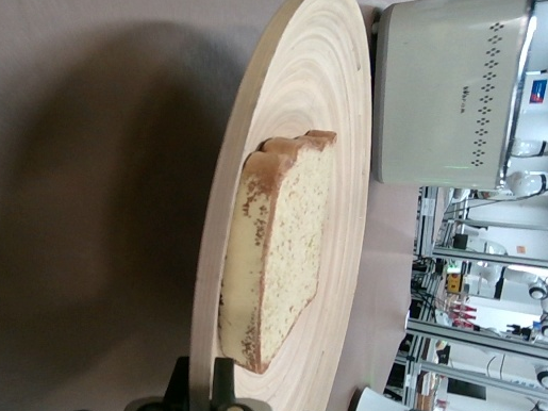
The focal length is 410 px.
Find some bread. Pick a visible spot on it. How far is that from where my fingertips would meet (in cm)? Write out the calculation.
Where the fingertips would meet: pixel (204, 398), depth ~ 16.4 cm
Bread: pixel (286, 248), depth ~ 18.8 cm
Ahead = object depth - fingertip depth = 18.8 - 16.4 = 2.4 cm
Right of the fingertips ~ 3.6 cm
Down from the fingertips ~ -5.9 cm
Straight-line distance = sqrt(ahead**2 + right**2 + down**2) = sqrt(2.4**2 + 3.6**2 + (-5.9)**2) = 7.3 cm
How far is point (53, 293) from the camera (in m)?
0.169
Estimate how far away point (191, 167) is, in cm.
23.9
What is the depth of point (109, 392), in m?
0.204
